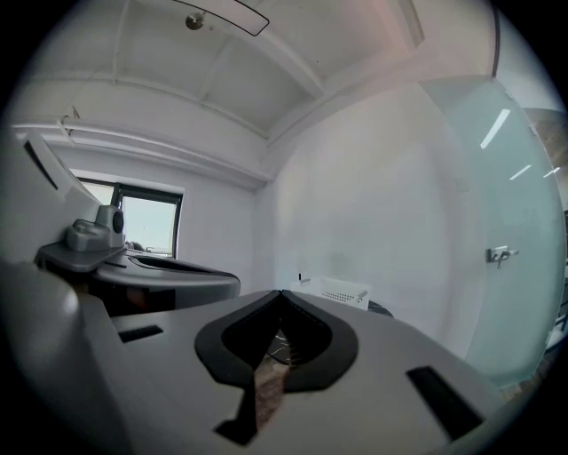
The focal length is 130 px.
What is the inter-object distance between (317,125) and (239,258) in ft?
6.615

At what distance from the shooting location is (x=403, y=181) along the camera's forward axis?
75.1cm

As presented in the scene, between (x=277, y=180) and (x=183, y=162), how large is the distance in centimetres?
118.8

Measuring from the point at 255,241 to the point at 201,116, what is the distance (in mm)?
2125

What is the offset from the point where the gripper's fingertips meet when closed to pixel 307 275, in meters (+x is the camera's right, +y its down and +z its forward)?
(0.230, 0.441, 1.167)

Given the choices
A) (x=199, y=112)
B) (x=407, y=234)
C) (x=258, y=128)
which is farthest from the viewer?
(x=258, y=128)

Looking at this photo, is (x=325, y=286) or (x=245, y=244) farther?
(x=245, y=244)

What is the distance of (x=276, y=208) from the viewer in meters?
1.718

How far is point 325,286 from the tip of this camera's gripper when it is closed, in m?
0.762

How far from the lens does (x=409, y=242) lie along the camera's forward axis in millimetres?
705

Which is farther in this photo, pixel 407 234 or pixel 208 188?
pixel 208 188

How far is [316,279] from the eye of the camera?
0.783 meters

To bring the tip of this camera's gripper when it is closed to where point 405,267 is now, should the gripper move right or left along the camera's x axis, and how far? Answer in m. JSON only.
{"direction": "right", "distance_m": 0.815}

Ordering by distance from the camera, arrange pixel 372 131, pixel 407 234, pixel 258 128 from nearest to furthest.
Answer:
pixel 407 234
pixel 372 131
pixel 258 128

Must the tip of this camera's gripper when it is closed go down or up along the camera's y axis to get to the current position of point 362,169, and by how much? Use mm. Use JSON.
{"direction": "up", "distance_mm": 524}

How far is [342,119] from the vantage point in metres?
1.114

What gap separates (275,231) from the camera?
5.522ft

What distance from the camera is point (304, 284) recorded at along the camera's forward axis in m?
0.723

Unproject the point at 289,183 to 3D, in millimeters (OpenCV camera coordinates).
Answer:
(58, -514, 1580)

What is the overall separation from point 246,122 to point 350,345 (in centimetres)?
280.3

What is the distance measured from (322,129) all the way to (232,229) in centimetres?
172.3

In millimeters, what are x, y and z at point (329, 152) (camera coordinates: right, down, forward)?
(448, -737, 1211)

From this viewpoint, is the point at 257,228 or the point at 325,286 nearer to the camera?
the point at 325,286

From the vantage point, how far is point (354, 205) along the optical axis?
101.6 centimetres

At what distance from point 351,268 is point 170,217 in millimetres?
2290

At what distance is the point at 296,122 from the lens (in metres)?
1.690

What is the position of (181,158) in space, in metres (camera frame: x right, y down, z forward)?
(-1.163, -0.758, 1.197)
